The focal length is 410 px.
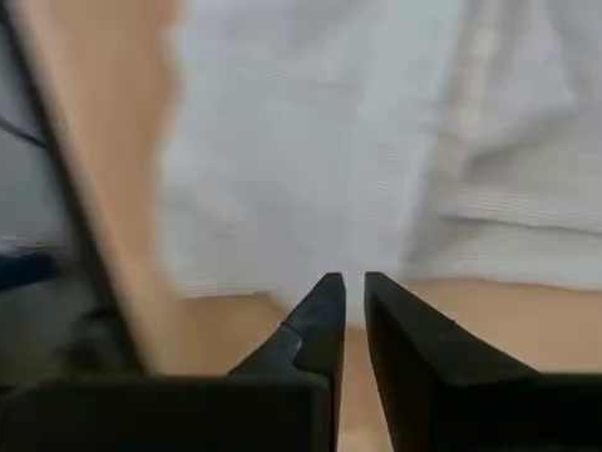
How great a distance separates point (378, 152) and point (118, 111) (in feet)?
0.517

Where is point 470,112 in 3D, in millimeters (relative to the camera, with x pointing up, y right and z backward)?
(52, 78, -182)

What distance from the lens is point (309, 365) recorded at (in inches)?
2.34

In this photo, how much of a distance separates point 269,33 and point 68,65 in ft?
0.450

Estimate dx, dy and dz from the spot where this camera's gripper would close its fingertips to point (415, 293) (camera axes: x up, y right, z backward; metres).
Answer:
(-0.016, 0.045, -0.098)

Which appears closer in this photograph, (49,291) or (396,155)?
(396,155)

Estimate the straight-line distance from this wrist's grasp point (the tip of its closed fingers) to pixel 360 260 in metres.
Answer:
0.093

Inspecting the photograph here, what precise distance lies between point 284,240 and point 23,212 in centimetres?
107.2

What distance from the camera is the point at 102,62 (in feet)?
0.815

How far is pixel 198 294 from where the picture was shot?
0.213 metres

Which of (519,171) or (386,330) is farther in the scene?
(519,171)

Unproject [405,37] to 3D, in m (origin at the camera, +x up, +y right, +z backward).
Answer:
(0.089, 0.050, -0.189)

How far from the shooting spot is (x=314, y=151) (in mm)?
199

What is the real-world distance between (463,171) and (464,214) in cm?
2.2

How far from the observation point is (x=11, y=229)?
1034mm

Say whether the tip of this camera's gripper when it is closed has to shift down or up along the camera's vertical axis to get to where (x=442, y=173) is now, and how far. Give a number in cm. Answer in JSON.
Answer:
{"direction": "up", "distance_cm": 4.3}

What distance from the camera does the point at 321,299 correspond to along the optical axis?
0.085 meters

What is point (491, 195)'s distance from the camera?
0.674ft

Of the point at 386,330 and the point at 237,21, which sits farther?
the point at 237,21

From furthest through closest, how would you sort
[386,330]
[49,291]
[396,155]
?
[49,291] → [396,155] → [386,330]

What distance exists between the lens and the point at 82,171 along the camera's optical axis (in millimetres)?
243

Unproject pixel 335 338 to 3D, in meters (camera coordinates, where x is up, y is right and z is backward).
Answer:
(-0.019, 0.006, -0.070)

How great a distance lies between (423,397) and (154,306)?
19.0 cm

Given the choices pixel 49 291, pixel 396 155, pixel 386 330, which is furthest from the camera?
pixel 49 291

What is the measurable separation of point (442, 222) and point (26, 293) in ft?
3.645

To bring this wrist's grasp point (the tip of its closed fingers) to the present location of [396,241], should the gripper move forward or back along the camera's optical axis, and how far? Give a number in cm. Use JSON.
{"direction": "forward", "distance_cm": 8.5}

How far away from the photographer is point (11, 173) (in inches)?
41.35
